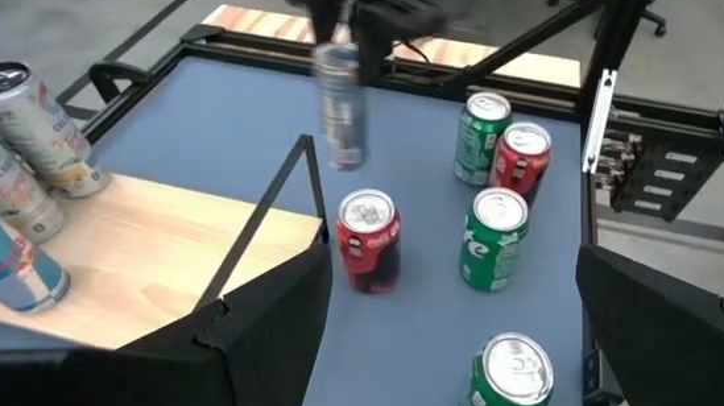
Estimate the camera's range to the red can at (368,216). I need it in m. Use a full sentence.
Looking through the camera, the red can at (368,216) is about 0.420 m away.
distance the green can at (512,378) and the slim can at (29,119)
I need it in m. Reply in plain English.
Straight-line distance, the green can at (512,378) to the slim can at (29,119): 0.517 m.
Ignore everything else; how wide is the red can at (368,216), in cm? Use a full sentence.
In reality, the red can at (368,216) is 6.0 cm wide.
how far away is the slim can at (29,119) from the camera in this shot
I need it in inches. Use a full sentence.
The z-distance from the camera to the slim can at (29,119) is 16.6 in.
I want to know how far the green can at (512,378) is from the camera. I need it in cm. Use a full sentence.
From the lens, the green can at (512,378) is about 32.7 cm away.
